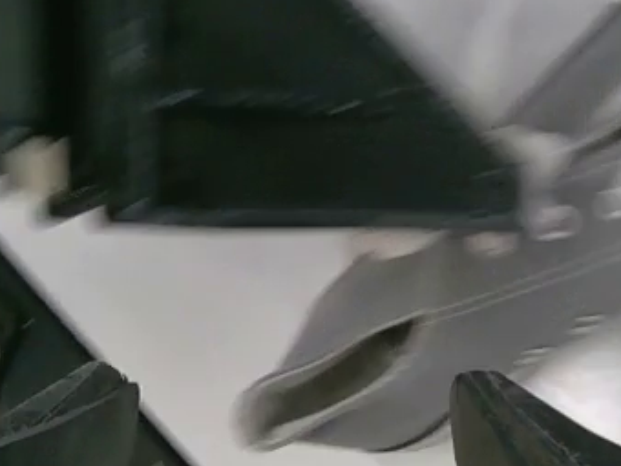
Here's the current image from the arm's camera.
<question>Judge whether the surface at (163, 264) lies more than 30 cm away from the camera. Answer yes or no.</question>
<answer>yes</answer>
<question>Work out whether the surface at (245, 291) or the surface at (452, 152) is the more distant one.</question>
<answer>the surface at (245, 291)</answer>
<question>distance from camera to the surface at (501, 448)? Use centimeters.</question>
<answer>about 11.0 cm</answer>
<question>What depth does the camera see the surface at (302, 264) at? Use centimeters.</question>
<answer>about 31.7 cm</answer>
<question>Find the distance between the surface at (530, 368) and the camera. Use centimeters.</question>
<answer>about 26.0 cm</answer>
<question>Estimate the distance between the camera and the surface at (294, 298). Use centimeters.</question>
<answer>about 31.8 cm</answer>
